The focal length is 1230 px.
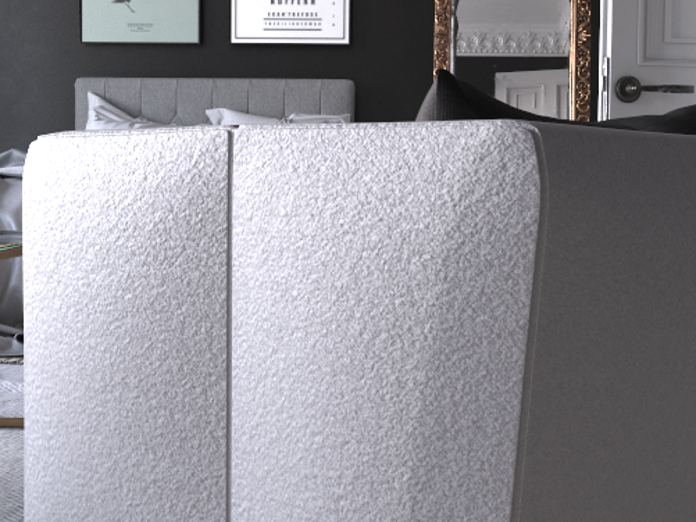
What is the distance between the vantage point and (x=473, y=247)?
1.04m

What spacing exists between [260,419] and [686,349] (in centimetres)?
42

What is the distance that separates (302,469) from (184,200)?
0.31 metres

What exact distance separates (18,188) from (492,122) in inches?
189

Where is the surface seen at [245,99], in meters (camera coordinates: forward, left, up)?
(7.80, 0.65, 1.03)

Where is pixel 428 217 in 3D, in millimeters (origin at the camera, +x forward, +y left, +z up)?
(1061, -70, 38)

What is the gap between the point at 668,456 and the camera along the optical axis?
116 cm

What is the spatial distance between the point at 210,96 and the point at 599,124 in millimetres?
6553

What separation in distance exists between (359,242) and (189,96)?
6874mm

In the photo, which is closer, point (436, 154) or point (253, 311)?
point (436, 154)

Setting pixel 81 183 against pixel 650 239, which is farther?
pixel 81 183

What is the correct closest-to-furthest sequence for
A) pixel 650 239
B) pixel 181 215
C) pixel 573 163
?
pixel 573 163 → pixel 650 239 → pixel 181 215

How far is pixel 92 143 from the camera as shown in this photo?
1.40 m

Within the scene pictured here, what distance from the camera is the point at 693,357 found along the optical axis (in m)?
1.16

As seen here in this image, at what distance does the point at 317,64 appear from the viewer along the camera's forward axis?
312 inches

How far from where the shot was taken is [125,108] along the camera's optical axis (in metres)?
7.86

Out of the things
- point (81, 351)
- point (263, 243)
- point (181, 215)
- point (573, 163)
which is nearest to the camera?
point (573, 163)

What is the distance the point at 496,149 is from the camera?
1021mm

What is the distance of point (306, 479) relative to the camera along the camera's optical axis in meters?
1.17

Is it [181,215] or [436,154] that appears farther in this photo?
[181,215]

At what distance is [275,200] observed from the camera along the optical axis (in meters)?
1.19

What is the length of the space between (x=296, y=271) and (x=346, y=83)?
669 centimetres

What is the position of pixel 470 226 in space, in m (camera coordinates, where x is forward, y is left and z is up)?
(1.04, -0.10, 0.03)
